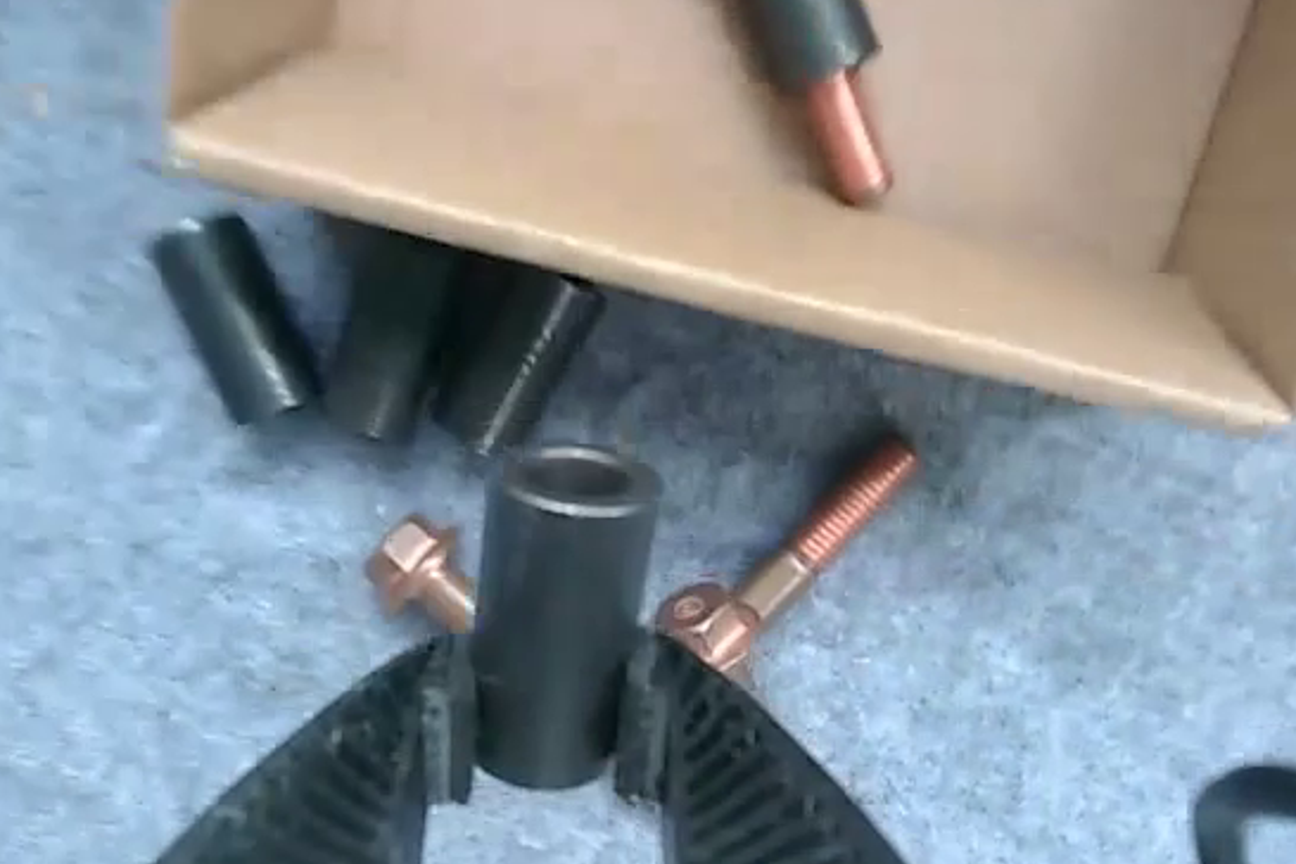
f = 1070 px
Operator: Is the copper bolt at <841, 119> to the left or right of the copper-coloured flanged bolt at <414, 568> in the image?
Robot: right
Operator: Which way along the image's horizontal axis does the cardboard box at <502, 72> need to go to meet the copper bolt at <841, 119>? Reply with left or right.
Robot: right
Operator: From what you can see on screen, is the copper bolt at <841, 119> up or down from the copper-coloured flanged bolt at <414, 568>?
Robot: up
